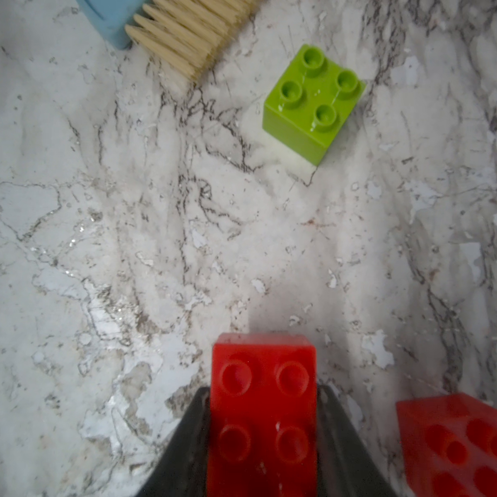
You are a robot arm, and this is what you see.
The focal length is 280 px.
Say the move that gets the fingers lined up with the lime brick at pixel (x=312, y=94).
Correction is 0.9 inches right and 3.5 inches up.
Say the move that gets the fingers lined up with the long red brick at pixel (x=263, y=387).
Correction is 0.1 inches right and 0.6 inches up.
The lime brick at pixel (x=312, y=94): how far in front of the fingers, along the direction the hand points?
2.6 inches in the pointing direction.
